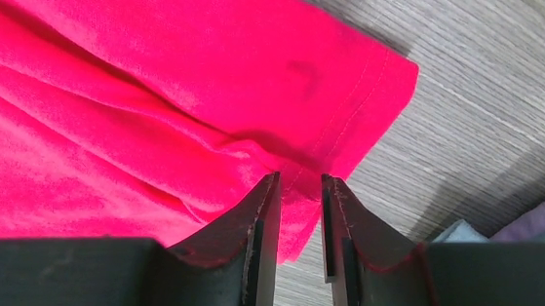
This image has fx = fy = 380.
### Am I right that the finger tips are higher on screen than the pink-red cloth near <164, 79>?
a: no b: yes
a

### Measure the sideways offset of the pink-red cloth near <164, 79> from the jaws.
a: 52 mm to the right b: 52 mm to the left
b

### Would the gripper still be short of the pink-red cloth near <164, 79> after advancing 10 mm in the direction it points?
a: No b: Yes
b

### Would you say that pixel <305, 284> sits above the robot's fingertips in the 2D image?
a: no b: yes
a

